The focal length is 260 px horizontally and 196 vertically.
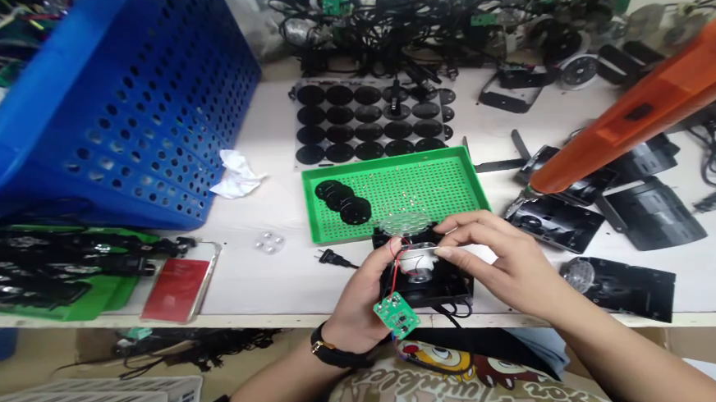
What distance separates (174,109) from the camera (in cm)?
36.1

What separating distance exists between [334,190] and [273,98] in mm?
267

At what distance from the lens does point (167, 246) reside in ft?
1.184

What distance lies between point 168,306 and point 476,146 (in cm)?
58.3

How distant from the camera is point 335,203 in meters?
0.403

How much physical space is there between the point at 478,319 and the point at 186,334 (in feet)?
2.345

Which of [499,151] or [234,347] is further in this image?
[234,347]

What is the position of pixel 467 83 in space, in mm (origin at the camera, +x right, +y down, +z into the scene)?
(194, -267, 491)

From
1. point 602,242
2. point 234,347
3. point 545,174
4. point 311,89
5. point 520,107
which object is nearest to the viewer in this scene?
point 545,174

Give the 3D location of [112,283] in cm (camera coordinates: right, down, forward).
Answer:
(-30.4, 13.8, 34.9)

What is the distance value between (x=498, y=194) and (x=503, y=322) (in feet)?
0.761

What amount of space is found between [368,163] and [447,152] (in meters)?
0.121

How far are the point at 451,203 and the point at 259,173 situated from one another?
311 mm

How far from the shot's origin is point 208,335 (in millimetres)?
625

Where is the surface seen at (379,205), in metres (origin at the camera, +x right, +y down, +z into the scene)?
(0.033, 0.009, 0.391)

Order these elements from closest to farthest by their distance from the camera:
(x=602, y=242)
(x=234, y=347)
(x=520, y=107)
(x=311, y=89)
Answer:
(x=602, y=242) < (x=520, y=107) < (x=311, y=89) < (x=234, y=347)

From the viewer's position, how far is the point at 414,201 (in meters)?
0.384

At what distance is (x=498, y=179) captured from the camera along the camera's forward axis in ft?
1.280

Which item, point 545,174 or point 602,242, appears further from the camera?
point 602,242

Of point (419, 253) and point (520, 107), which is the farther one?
point (520, 107)

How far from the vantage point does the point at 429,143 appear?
0.440 metres

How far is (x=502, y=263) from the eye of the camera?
193mm

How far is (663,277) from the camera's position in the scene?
25.2 cm
